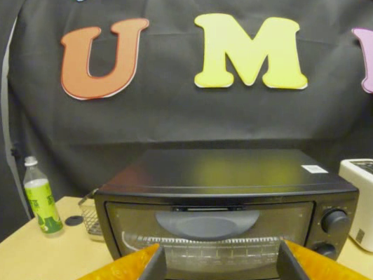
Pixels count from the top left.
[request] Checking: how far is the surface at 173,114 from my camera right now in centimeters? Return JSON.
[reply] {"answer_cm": 62.8}
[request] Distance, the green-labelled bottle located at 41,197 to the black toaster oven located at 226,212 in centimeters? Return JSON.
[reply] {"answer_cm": 39.5}
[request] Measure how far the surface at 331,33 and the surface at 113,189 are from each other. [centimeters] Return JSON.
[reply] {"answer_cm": 84.8}
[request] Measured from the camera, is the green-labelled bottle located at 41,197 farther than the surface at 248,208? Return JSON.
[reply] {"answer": true}
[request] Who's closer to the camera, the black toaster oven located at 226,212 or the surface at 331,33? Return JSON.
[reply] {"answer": "black toaster oven located at 226,212"}
